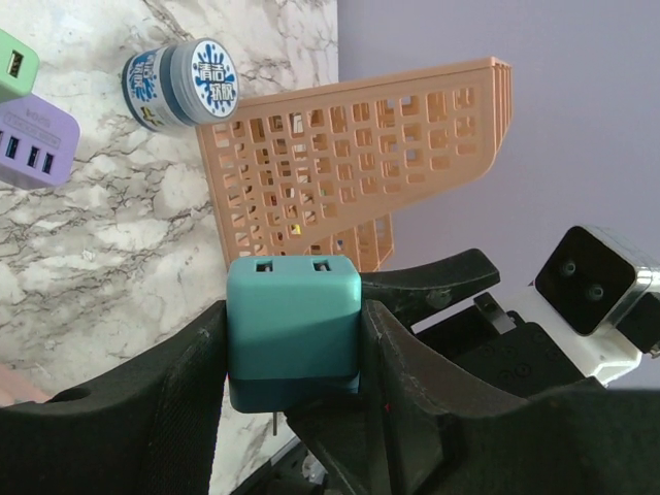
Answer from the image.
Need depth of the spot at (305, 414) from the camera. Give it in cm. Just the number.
12.9

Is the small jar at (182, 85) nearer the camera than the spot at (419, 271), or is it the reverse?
spot at (419, 271)

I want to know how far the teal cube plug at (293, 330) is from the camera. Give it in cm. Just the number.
12.9

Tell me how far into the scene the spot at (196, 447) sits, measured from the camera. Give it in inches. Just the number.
3.9

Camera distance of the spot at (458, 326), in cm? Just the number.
23.5

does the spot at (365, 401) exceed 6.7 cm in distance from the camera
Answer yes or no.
Yes.

